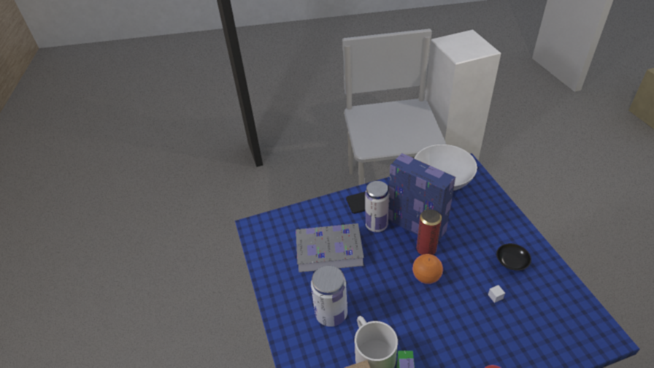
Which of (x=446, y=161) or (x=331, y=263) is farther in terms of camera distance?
(x=446, y=161)

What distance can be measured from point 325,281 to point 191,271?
5.012 feet

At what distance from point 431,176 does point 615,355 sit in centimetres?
56.4

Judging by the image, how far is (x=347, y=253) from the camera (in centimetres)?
129.0

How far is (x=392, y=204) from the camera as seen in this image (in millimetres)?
1356

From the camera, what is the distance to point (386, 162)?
294.4cm

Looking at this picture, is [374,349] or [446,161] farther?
[446,161]

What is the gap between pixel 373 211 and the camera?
4.327 ft

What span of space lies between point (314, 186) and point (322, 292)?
5.791 ft

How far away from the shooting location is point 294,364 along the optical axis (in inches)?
44.16

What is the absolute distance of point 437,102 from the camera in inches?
101.02

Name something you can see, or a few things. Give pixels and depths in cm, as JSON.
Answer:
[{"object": "box", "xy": [418, 193], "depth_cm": 125.7}, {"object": "bowl", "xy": [449, 162], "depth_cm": 154.3}, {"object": "mug", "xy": [376, 344], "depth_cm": 114.1}]

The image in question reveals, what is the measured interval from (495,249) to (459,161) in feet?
1.067

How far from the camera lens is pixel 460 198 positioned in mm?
1453

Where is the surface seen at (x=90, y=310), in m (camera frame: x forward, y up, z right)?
(2.331, -0.595, -1.110)

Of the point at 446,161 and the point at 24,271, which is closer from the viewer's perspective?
the point at 446,161

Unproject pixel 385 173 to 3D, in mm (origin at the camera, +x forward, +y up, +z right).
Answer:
(2878, 61, 337)

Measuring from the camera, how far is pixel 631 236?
96.71 inches
